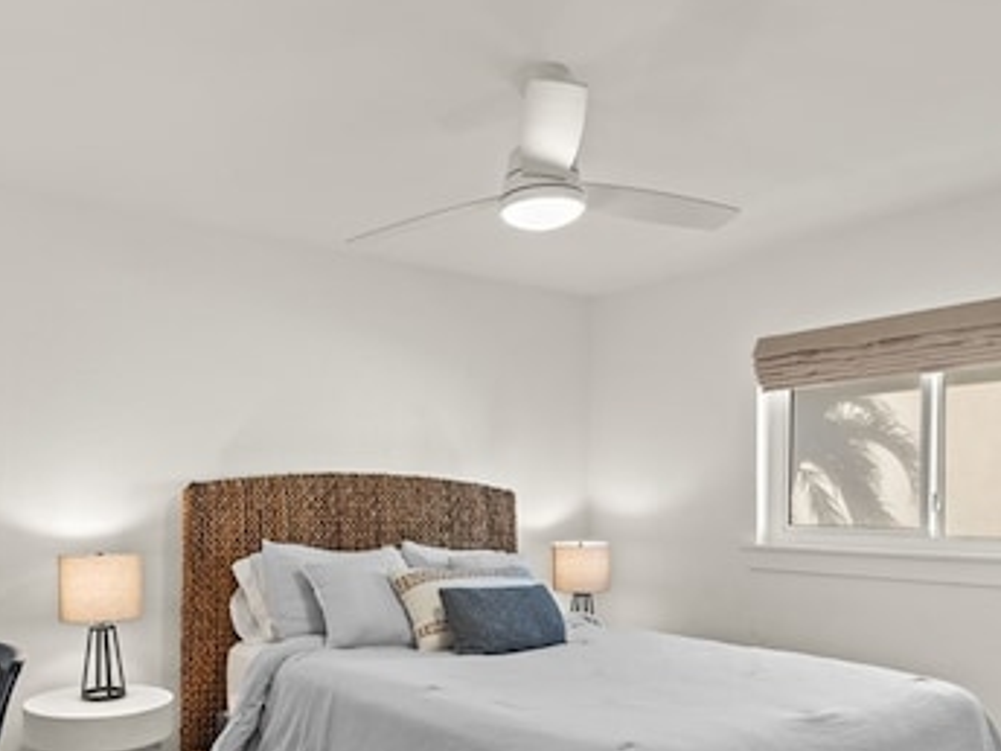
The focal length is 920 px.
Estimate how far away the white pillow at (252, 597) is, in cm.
383.4
